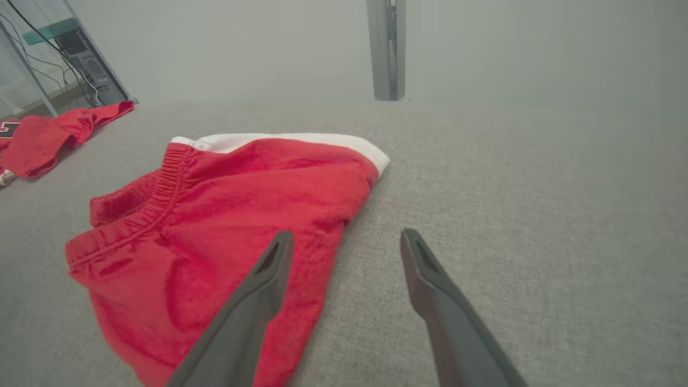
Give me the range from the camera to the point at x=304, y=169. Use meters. Roughly 0.164 meters.
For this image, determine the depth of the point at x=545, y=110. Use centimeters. I'd say 26.1 centimeters.
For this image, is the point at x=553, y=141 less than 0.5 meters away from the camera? yes
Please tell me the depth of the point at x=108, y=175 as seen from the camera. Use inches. I'd say 10.7 inches.
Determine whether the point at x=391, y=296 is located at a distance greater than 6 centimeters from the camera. yes
